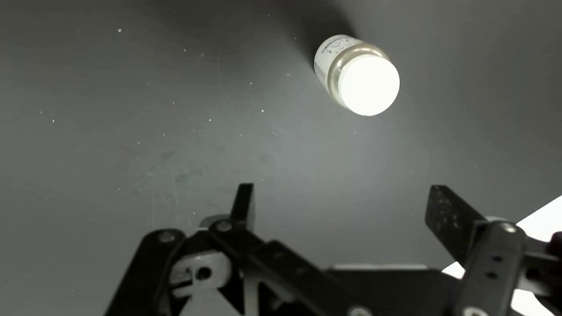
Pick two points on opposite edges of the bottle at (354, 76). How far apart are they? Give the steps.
Real span ~ 4.9 cm
Edges: (340, 104), (371, 44)
Apparent span = sqrt((371 - 340)**2 + (104 - 44)**2) = 68 px
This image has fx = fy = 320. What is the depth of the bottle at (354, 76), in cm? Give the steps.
Distance = focal length * real span / apparent span = 320 * 4.9 / 68 = 23.1 cm
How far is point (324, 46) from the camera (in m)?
0.293
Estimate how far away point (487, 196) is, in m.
0.408
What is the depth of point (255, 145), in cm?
35.6
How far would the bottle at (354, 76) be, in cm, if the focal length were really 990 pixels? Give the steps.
Distance = focal length * real span / apparent span = 990 * 4.9 / 68 = 71.3 cm
